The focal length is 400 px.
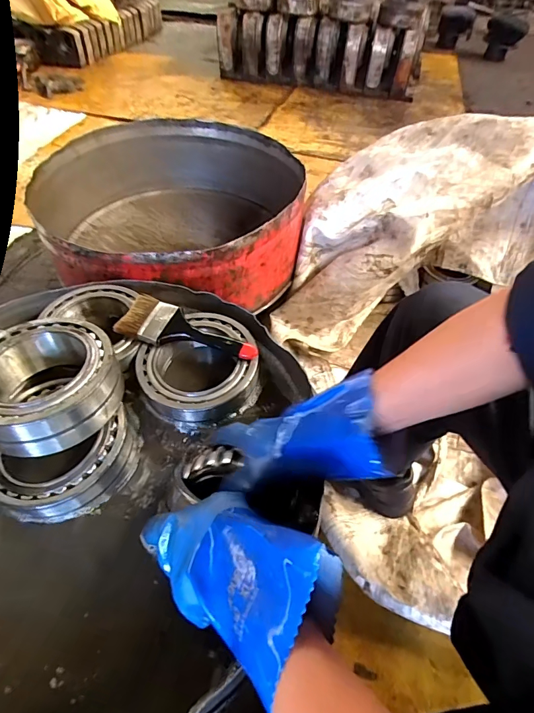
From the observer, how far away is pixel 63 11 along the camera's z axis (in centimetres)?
210.9

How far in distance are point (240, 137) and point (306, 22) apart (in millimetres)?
1715

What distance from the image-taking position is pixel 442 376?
0.34m

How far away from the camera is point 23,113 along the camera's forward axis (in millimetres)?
1745

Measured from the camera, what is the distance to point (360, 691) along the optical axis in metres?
0.25

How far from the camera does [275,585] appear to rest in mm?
290

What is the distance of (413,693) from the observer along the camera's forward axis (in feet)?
2.06

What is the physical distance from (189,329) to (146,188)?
0.72m

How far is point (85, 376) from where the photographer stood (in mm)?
446

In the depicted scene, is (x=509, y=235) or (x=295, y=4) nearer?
(x=509, y=235)

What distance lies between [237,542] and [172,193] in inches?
40.58

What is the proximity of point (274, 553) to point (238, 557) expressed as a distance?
3.9 cm

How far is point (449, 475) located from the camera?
85.7cm

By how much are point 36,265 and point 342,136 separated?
1495mm

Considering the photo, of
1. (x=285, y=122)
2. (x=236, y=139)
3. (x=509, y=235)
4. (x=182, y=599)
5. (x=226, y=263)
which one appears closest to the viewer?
(x=182, y=599)

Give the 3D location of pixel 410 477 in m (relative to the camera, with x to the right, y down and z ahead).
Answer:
(0.258, 0.217, 0.726)

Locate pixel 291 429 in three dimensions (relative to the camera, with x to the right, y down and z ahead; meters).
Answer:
(0.024, 0.073, 0.403)

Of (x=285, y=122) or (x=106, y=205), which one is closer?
(x=106, y=205)

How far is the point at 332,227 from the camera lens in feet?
2.83

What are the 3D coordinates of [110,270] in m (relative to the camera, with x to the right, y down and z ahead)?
(-0.268, -0.148, 0.691)

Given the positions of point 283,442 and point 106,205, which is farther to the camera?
point 106,205

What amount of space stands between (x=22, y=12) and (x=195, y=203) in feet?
6.28

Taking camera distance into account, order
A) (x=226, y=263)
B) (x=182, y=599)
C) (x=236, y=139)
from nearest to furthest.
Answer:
1. (x=182, y=599)
2. (x=226, y=263)
3. (x=236, y=139)
